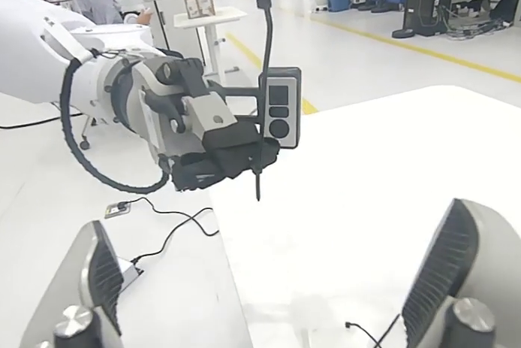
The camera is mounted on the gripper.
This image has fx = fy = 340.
Prompt: What is the true length of the grey power box @ x=280, y=116, not its size in pixels? Answer in centimetres.
Response: 6.5

Prompt: width of the grey power box @ x=280, y=116? Answer in centimetres.
Response: 3.4

